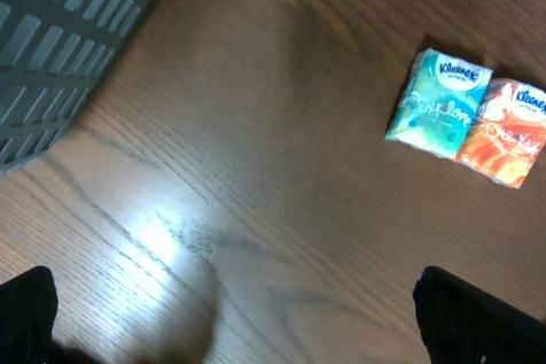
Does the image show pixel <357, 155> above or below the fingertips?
above
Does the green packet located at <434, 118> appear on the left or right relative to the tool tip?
right
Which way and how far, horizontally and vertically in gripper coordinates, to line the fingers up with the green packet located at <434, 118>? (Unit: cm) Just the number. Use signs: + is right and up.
[15.5, -2.6]
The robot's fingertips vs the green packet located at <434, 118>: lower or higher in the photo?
lower
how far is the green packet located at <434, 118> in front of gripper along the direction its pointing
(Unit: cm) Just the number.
19.8
